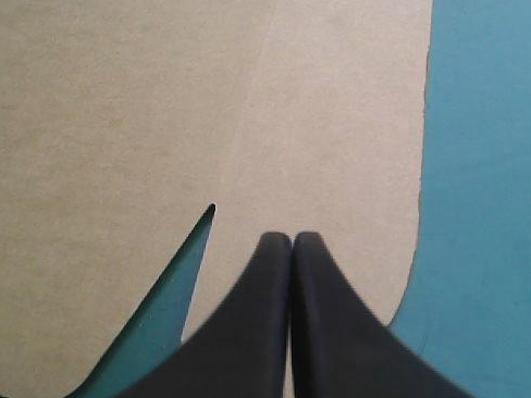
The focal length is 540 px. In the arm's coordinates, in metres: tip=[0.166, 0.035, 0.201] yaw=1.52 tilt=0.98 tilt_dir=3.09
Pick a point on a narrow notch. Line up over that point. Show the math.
Narrow notch: pixel (194, 247)
Spot straight below the gripper: (284, 380)
Offset right in the picture ≈ -0.043 m
Offset up in the picture ≈ 0.056 m
Picture right, in the arm's axes = (cos(yaw), sin(yaw)) = (cos(1.52), sin(1.52)) = (0.051, 0.999)
Picture up, in the arm's axes = (-sin(yaw), cos(yaw)) = (-0.999, 0.051)
Move = offset right × picture right + offset up × picture up = -0.043 × (0.051, 0.999) + 0.056 × (-0.999, 0.051) = (-0.058, -0.040) m
New position = tip + move = (0.166, 0.035) + (-0.058, -0.040) = (0.108, -0.005) m
Distance to move = √((-0.058)² + (-0.040)²) = 0.070 m
Lined up before the move (within 0.02 m)? 0.070 ≥ 0.02, so no
